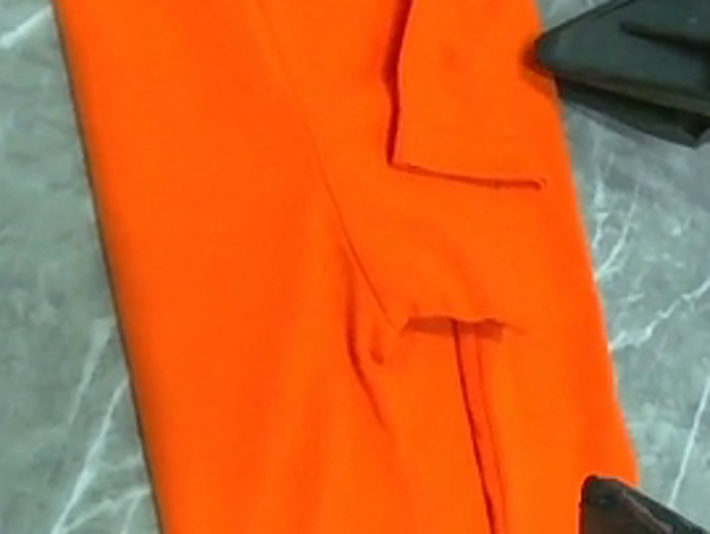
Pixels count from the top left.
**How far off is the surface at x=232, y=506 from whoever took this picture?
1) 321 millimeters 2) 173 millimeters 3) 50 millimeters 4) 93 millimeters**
1) 321 millimeters

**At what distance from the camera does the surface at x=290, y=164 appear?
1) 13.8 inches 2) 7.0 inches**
1) 13.8 inches

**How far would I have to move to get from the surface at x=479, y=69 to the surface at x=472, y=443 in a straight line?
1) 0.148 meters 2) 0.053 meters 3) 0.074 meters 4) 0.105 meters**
1) 0.148 meters

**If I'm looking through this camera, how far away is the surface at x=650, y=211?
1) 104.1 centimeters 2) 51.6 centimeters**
2) 51.6 centimeters

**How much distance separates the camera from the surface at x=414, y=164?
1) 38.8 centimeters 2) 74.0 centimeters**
1) 38.8 centimeters

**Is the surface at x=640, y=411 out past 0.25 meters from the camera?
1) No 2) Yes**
2) Yes

